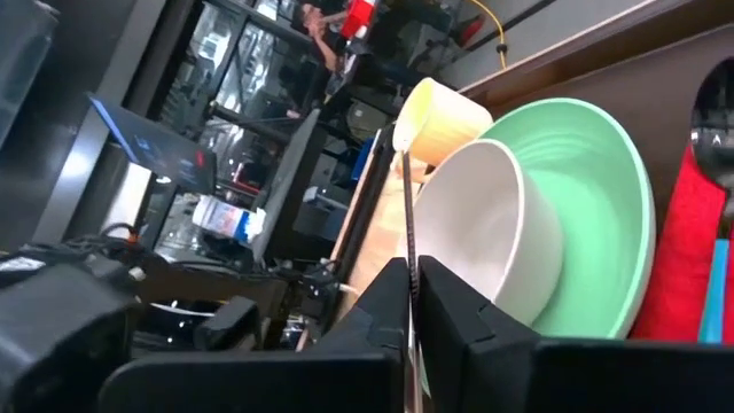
Of point (506, 51) and point (586, 286), the one farther from the camera is point (506, 51).
Of point (297, 246) and point (672, 386), the lower depth value goes to point (672, 386).
Between point (333, 174) and point (317, 43), the more distant from the lens is point (333, 174).
Relative to the camera, point (387, 164) sits at a depth of 74.7 cm.
Between point (672, 386) and point (317, 43), the distance is 290.0 cm.
In the real scene, point (297, 246) and point (333, 174) are separated by 281.1 cm, point to point.
